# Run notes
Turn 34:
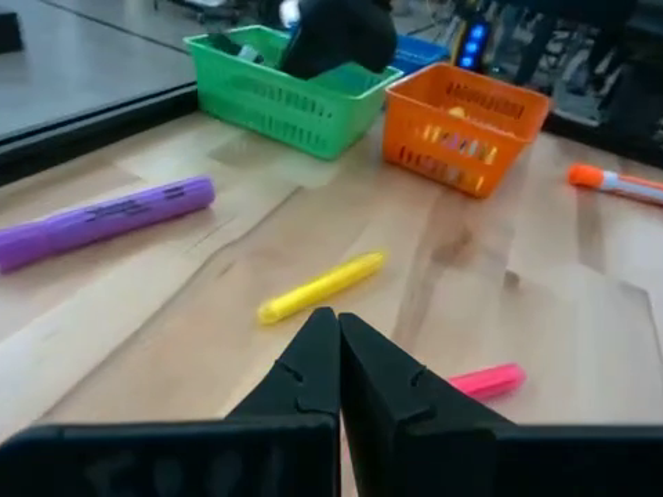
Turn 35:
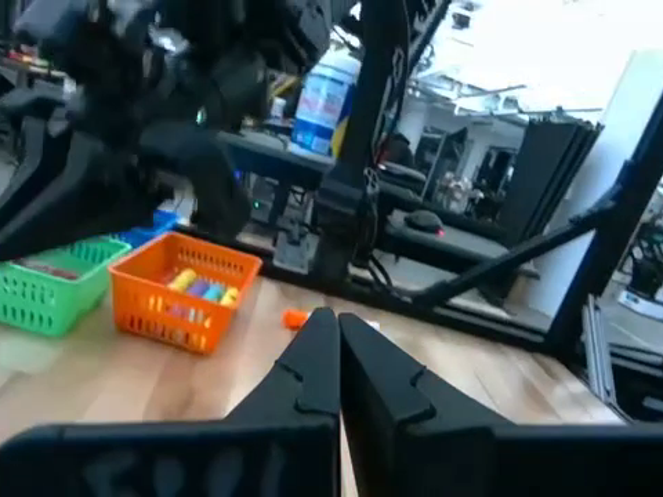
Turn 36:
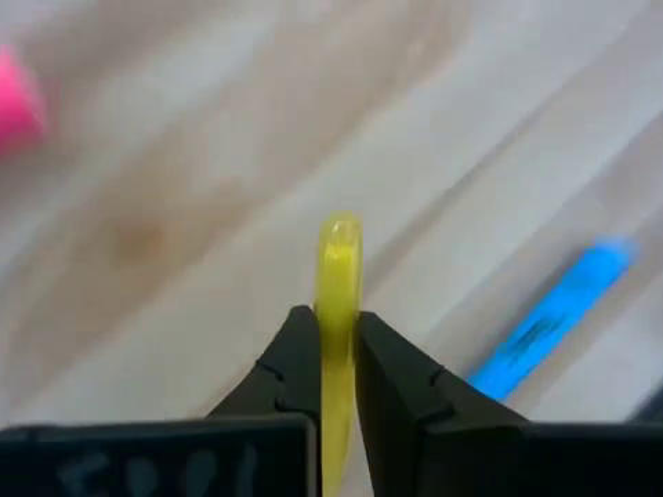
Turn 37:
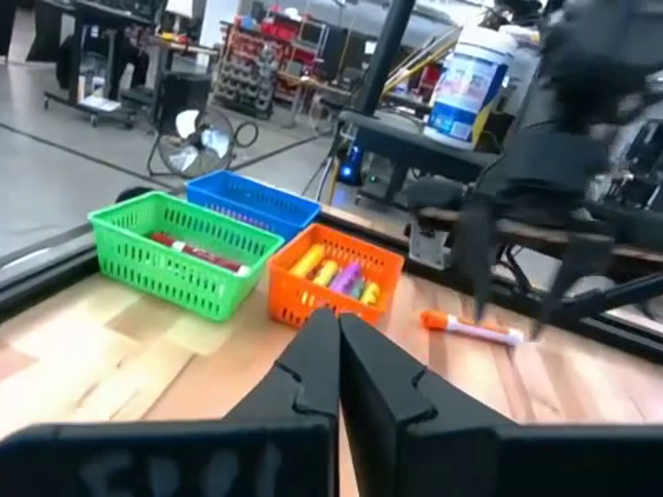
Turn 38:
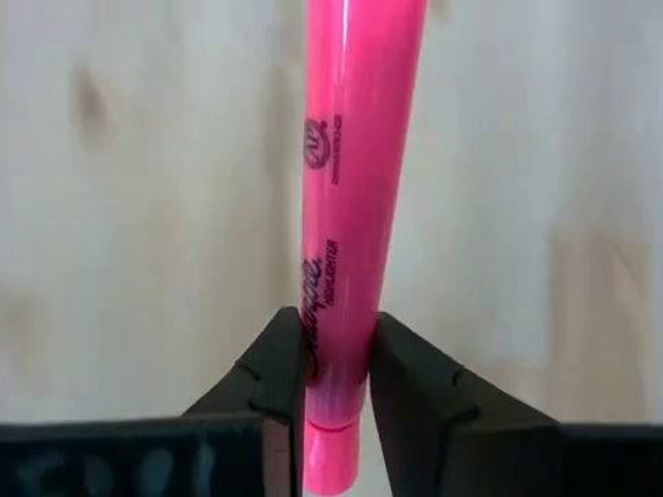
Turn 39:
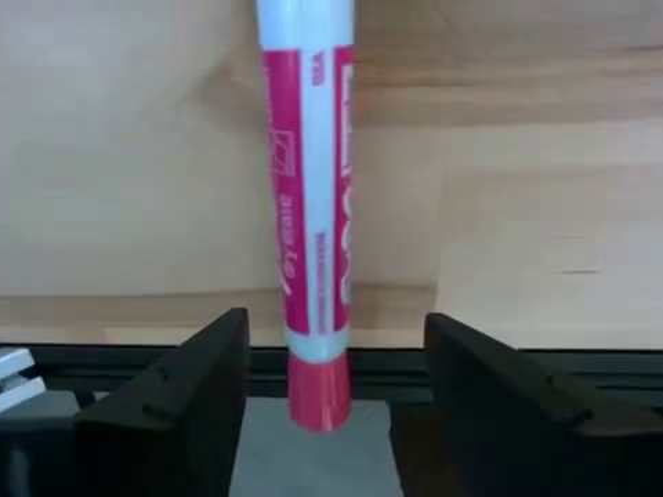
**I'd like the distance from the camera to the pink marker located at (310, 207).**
9.1 centimeters

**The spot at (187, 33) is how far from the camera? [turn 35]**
25.8 centimeters

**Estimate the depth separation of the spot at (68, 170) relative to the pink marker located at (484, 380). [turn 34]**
6.7 centimeters

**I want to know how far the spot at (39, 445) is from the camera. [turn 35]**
3.3 centimeters

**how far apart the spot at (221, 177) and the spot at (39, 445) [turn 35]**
19.0 centimeters

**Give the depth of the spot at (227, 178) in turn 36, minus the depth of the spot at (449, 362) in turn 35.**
-38.7 centimeters

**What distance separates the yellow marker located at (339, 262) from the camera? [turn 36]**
9.4 centimeters

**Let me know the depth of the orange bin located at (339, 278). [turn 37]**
48.8 centimeters

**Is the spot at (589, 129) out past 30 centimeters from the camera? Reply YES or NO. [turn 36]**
NO

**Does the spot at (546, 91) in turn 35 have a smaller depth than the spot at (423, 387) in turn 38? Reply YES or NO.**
NO

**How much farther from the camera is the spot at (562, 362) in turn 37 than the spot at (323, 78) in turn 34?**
10.9 centimeters

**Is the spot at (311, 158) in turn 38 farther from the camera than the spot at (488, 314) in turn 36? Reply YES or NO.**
NO

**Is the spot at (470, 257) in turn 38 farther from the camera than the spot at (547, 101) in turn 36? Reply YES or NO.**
NO

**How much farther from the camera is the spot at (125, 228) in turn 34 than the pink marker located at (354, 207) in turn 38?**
15.2 centimeters

